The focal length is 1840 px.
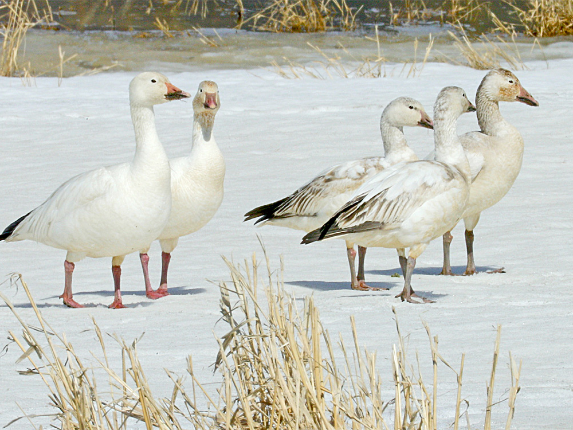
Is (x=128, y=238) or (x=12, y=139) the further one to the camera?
(x=12, y=139)

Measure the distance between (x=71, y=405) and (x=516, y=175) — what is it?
9654 mm

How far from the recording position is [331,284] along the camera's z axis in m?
14.5

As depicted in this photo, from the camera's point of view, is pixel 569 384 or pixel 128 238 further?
pixel 128 238

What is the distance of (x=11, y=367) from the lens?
8934mm

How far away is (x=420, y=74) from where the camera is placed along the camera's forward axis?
31881mm

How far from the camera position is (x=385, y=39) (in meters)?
43.5

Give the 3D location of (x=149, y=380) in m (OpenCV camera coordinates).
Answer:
(-0.63, 0.76, 8.44)

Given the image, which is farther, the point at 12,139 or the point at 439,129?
the point at 12,139

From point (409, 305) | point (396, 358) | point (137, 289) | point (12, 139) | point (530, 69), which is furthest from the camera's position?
point (530, 69)

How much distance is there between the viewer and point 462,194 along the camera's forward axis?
1269 cm

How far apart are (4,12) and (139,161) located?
39.9 metres

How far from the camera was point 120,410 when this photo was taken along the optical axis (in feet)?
20.6

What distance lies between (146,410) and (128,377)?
248 cm

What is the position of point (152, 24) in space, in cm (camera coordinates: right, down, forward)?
(-354, -503, 4855)

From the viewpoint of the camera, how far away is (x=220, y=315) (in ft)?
36.8

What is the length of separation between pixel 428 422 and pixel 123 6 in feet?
159

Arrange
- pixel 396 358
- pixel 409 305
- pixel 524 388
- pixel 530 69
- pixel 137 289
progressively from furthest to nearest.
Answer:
1. pixel 530 69
2. pixel 137 289
3. pixel 409 305
4. pixel 524 388
5. pixel 396 358

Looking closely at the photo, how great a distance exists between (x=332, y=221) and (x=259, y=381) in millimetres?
6186

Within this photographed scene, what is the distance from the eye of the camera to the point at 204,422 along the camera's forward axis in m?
6.16

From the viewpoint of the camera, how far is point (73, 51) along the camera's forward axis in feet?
134

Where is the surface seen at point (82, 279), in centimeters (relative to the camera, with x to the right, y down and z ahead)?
(-167, 53, 1500)

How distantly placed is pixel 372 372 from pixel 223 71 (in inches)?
1164
